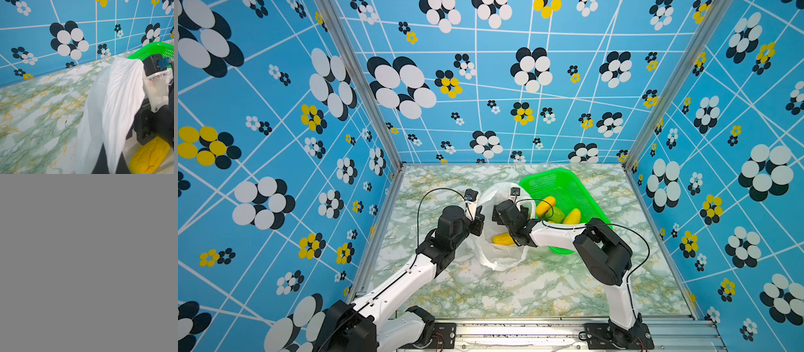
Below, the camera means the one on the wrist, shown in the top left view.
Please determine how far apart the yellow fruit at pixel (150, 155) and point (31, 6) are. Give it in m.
0.545 meters.
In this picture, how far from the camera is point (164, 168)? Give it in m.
0.203 meters.
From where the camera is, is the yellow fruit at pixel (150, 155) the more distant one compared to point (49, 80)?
Nope.
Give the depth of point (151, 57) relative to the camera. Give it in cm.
14.2 centimeters.
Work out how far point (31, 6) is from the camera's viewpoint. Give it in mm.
366 millimeters.
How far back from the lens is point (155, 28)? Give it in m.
0.501 meters.
